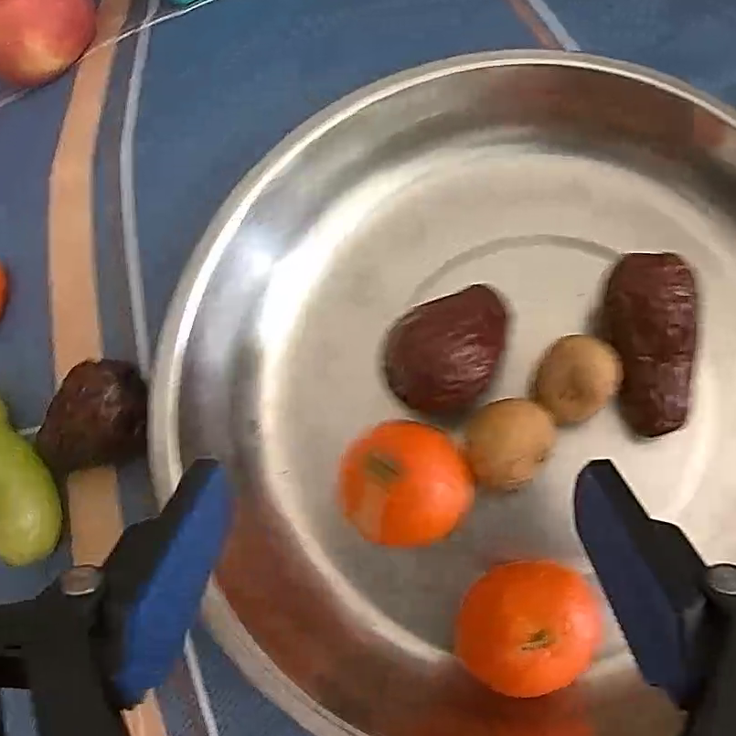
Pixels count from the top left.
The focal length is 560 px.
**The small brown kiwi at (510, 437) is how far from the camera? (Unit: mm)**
150 millimetres

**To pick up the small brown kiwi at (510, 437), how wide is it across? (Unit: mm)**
25 millimetres

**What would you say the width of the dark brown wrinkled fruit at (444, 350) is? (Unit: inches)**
1.4 inches

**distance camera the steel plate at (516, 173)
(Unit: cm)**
20.1 centimetres

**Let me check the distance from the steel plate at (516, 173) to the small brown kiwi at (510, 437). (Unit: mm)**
101 millimetres

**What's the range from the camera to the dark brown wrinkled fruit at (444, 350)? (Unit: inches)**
6.1 inches

